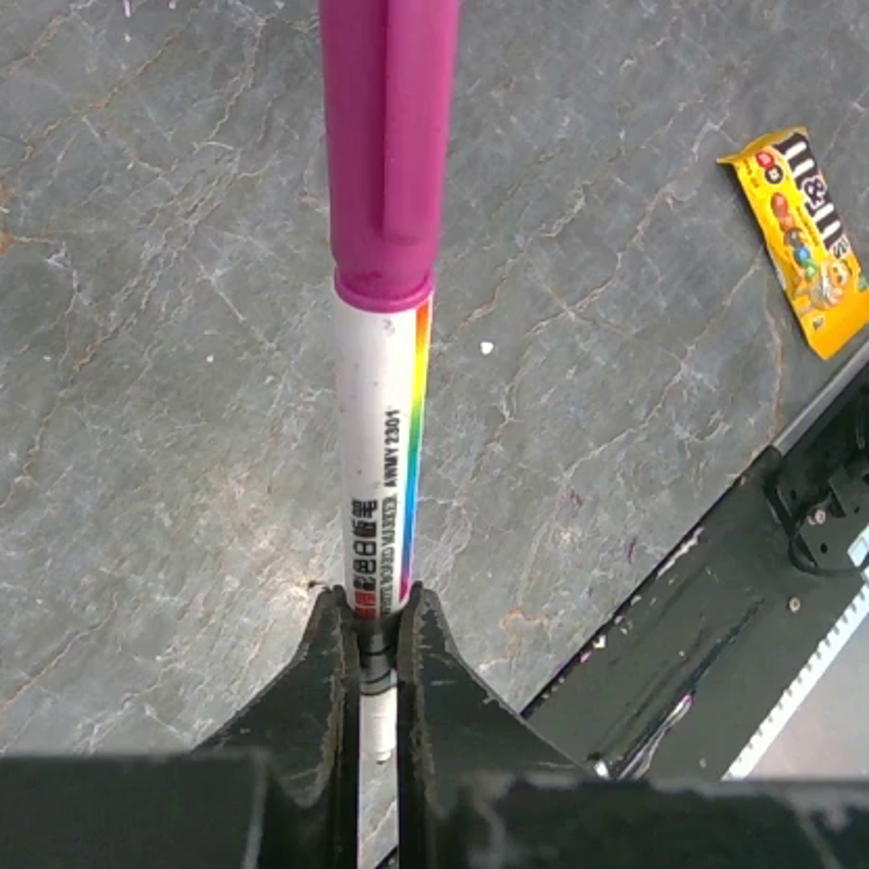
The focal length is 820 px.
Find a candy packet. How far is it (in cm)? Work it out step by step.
Location: (803, 230)
Opposite edges: (758, 138), (854, 335)
Size in the image = sqrt((854 - 758)^2 + (335 - 138)^2) = 219 px
True size: about 13.4 cm
Depth = focal length * true size / size in the image = 820 * 13.4 / 219 = 50.2 cm
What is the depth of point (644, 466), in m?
0.439
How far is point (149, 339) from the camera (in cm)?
32.9
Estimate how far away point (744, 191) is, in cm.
47.5
